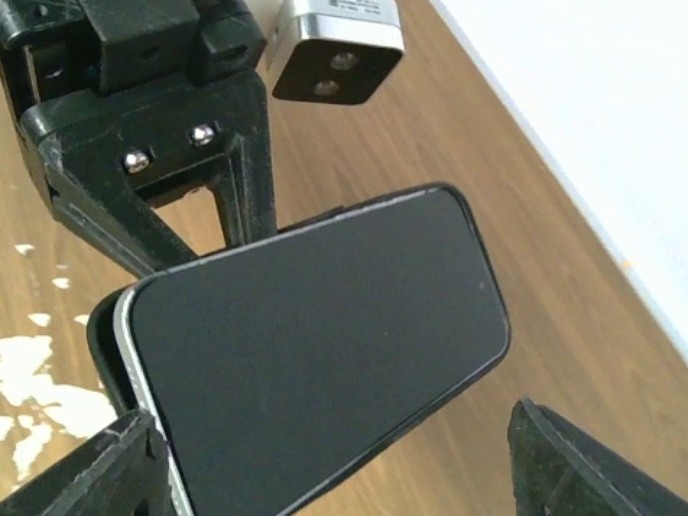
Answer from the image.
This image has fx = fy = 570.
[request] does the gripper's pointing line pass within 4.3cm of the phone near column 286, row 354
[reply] yep
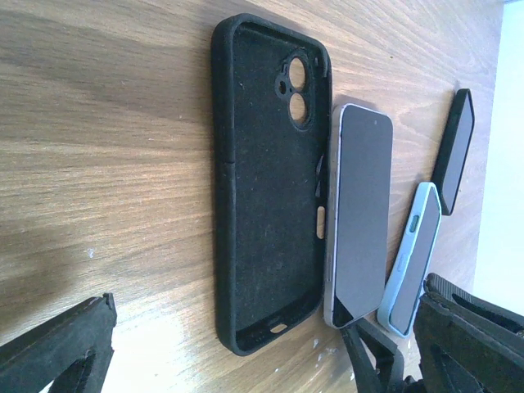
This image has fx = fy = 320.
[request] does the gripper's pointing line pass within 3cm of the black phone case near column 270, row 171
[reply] yep
